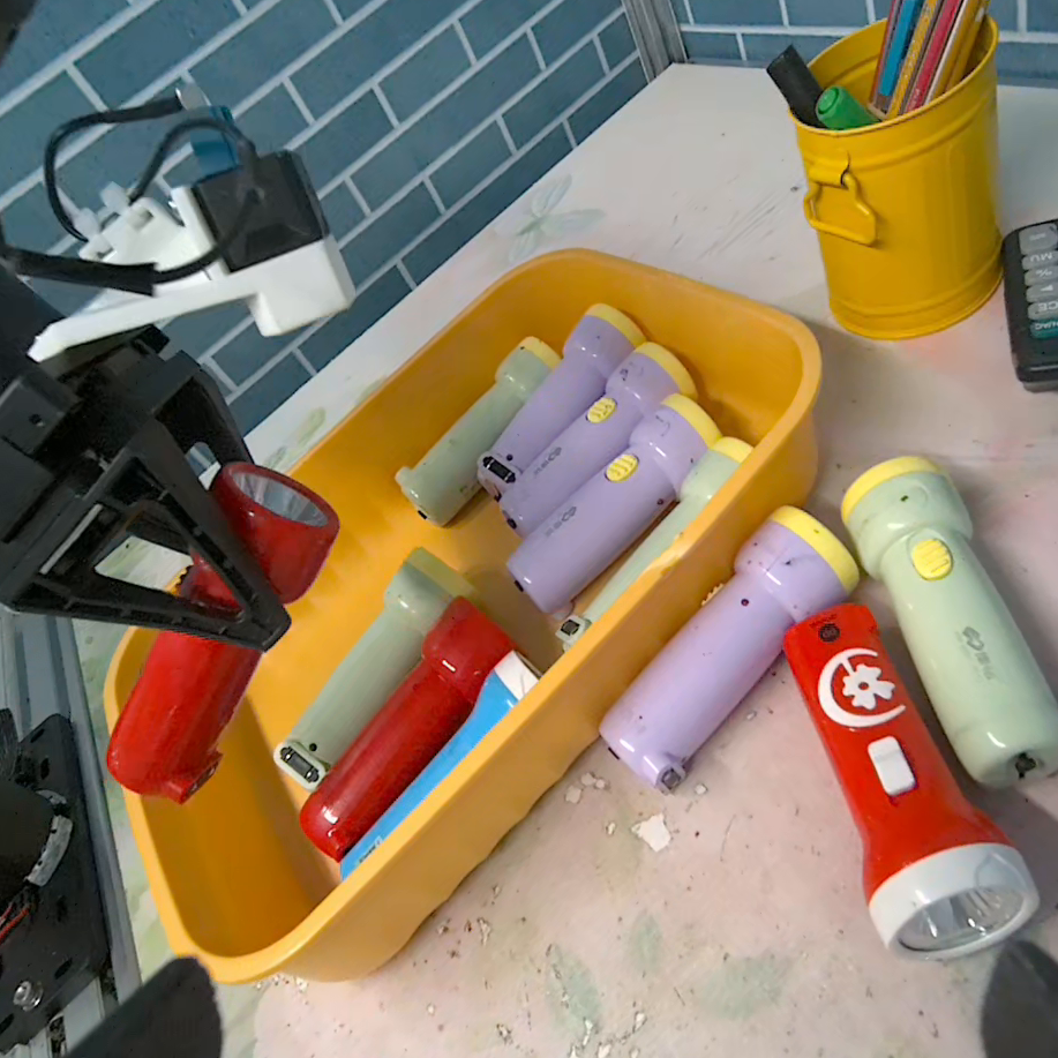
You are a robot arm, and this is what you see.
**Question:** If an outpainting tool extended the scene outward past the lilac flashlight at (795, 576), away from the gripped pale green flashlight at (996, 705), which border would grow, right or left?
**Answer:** left

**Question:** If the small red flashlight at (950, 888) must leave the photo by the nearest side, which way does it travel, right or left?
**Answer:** right

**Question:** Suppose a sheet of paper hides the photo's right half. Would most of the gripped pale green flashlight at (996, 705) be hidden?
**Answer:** yes

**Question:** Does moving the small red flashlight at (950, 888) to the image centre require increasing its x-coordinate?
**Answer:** no

